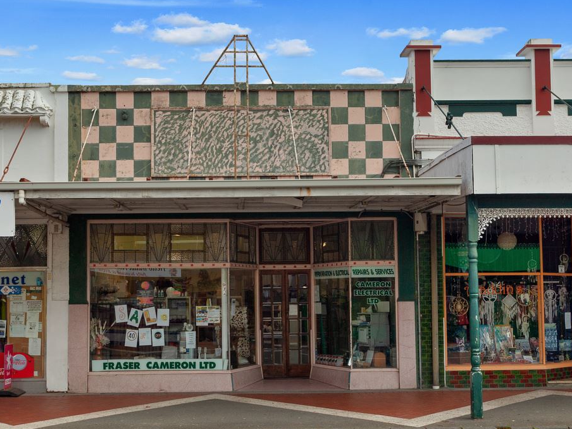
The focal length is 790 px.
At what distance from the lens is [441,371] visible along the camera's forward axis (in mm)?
15854

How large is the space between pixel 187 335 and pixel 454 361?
543 cm

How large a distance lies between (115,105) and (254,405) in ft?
22.3

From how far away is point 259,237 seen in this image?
1700cm

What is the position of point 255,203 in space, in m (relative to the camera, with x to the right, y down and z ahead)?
(-0.58, -0.21, 14.89)

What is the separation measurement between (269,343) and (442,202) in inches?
195

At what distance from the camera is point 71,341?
15.6m

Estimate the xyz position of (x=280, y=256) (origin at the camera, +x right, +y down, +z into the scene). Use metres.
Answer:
(-0.12, 0.91, 17.03)

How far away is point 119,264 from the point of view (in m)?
15.8

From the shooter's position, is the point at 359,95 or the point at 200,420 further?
the point at 359,95

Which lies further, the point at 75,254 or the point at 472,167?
the point at 75,254

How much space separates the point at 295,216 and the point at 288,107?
2.30 meters

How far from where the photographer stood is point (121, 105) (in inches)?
645

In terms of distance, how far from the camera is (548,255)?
54.5 feet

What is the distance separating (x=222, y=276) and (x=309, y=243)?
83.7 inches

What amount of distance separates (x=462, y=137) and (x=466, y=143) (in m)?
2.72

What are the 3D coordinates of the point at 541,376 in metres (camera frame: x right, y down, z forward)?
(5.18, 3.28, 16.11)

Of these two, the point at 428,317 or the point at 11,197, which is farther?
the point at 428,317

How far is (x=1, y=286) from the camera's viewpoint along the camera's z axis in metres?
15.7

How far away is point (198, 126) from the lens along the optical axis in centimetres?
1653

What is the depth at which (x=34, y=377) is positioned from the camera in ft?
51.4
